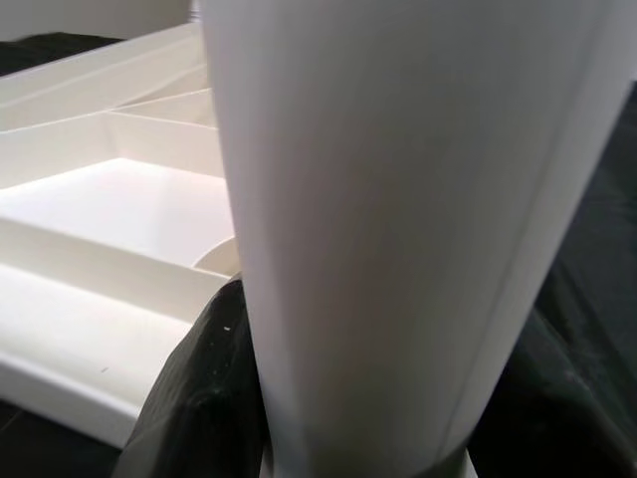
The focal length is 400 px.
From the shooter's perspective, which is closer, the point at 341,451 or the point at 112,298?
the point at 341,451

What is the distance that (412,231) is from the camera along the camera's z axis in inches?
2.01

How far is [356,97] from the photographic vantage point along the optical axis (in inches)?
1.75

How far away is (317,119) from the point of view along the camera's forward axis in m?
0.047

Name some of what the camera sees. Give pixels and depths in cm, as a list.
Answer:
- leg (398, 229): 5.1 cm

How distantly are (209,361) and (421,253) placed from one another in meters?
0.034

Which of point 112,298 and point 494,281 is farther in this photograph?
point 112,298

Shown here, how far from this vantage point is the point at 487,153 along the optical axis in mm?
46

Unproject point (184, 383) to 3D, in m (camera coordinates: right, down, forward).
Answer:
(-0.019, 0.021, 0.056)

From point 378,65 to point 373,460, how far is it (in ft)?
0.174

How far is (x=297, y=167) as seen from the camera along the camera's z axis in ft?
0.165

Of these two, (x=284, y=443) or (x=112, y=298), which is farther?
(x=112, y=298)

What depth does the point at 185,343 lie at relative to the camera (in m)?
0.063

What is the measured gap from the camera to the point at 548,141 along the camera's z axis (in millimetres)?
47

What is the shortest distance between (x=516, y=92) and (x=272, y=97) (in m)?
0.027

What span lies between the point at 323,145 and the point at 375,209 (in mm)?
10

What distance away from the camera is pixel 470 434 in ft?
0.197

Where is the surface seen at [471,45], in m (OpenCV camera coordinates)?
(0.015, -0.019, 0.041)
